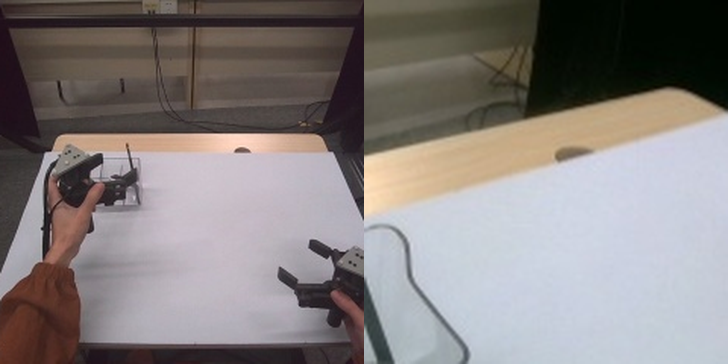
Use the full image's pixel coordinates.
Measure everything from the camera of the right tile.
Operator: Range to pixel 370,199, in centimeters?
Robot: 41.3 centimeters
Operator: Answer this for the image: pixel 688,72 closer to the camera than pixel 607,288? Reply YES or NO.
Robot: NO
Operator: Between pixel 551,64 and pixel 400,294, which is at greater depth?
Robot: pixel 551,64
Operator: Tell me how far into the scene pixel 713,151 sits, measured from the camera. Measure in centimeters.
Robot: 54.0 centimeters
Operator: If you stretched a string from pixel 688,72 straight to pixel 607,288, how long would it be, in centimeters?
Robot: 112.4 centimeters
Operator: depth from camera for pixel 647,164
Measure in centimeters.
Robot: 49.8 centimeters
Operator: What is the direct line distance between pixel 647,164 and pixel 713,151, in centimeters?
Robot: 8.1 centimeters
